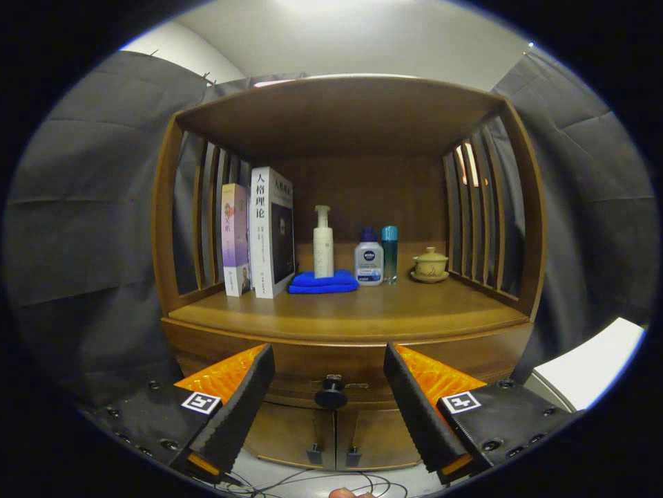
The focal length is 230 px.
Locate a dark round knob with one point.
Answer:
(331, 396)

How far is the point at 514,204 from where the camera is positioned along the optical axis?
31.17 inches

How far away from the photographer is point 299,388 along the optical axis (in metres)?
0.232

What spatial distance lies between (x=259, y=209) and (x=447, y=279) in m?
0.443

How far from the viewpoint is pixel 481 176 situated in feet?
1.126

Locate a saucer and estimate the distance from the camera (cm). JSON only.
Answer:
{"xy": [430, 279], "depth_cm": 45.0}

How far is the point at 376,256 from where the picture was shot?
460 mm

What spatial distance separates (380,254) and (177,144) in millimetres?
469

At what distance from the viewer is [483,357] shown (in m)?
0.209

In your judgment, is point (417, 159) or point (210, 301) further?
point (417, 159)

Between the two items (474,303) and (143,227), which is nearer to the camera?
(474,303)

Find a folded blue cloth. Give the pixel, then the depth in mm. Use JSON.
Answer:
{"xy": [322, 281], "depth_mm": 431}

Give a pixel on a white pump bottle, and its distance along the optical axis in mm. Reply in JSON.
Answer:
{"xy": [322, 243], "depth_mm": 494}

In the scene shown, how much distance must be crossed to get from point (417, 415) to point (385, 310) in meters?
0.261

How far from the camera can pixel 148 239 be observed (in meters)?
0.674

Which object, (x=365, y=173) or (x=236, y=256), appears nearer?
(x=236, y=256)

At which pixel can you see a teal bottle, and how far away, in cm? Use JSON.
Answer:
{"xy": [389, 252], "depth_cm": 47.5}

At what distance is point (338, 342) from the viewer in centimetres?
23.7

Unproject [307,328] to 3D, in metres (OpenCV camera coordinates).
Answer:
(-0.030, 0.114, 0.268)

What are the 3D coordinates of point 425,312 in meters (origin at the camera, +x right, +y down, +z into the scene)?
(0.136, 0.105, 0.295)

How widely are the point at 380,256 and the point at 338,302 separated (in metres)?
0.154

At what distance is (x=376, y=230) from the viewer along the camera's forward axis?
56.6 centimetres
